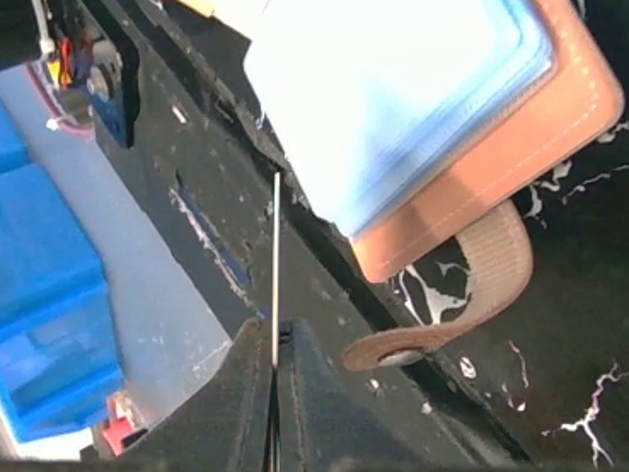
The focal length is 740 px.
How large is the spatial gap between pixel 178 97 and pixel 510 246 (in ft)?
0.67

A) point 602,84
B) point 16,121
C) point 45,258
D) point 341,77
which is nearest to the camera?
point 602,84

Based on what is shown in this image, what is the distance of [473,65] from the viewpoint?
14.1cm

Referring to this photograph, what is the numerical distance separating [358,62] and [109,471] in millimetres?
150

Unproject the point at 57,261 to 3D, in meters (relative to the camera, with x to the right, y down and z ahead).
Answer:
(-0.204, 0.020, 0.576)

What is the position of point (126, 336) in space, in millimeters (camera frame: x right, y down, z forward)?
(-160, 85, 624)

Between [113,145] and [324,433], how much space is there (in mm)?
373

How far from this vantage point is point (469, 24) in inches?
5.45

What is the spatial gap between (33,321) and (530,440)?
1.482 ft

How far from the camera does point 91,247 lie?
588 millimetres

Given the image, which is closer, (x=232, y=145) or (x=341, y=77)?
(x=341, y=77)

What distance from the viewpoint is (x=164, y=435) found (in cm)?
8.5

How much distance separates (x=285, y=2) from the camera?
194 mm

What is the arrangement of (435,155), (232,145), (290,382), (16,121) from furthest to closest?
(16,121) > (232,145) > (435,155) > (290,382)

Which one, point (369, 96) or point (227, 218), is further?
point (227, 218)

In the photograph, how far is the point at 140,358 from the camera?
0.61 meters

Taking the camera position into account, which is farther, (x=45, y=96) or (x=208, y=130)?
(x=45, y=96)

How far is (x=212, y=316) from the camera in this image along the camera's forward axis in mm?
399

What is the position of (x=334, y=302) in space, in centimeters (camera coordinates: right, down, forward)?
(0.7, 2.5, 28.0)

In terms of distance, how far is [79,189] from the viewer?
1.828 ft

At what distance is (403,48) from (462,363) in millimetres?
101

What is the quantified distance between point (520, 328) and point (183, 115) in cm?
19.9

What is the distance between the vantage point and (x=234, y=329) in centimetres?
36.9
